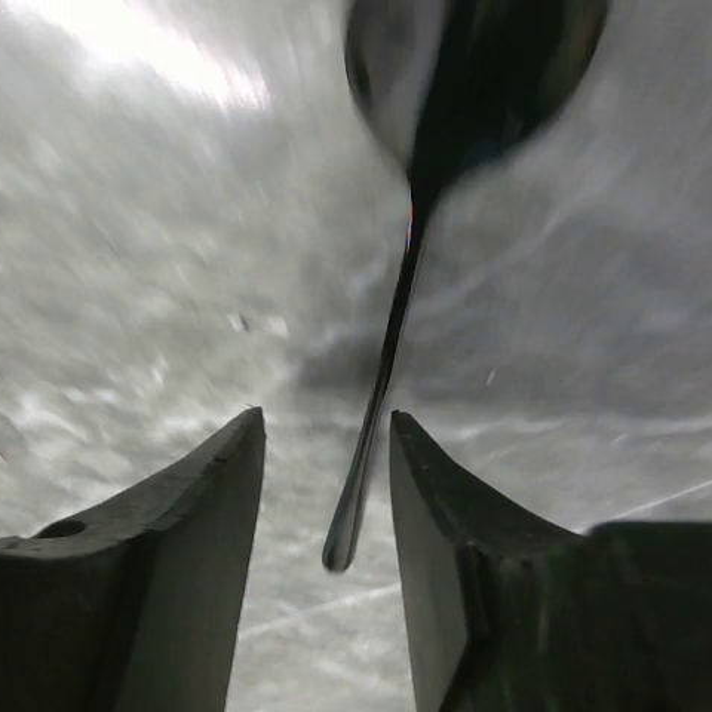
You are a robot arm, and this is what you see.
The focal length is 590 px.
Query: Is the spoon leftward or rightward of the gripper?
Result: Right.
Query: What advance is still needed to bring the fingertips level with the spoon?
Result: 2.5 cm.
